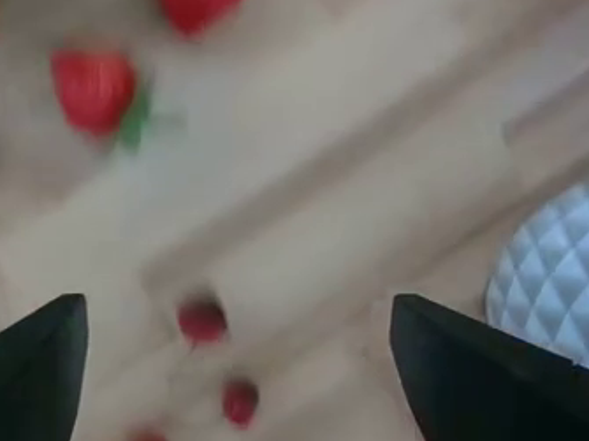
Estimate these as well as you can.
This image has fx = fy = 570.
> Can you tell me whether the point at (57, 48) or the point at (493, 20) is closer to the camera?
the point at (57, 48)
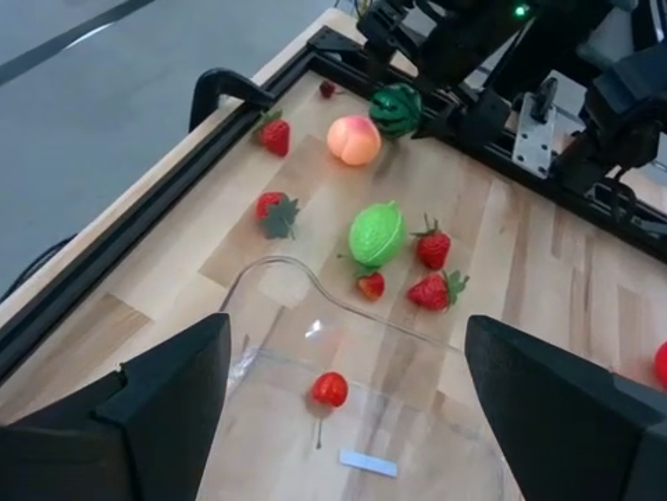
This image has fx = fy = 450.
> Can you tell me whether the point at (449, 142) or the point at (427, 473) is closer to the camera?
the point at (427, 473)
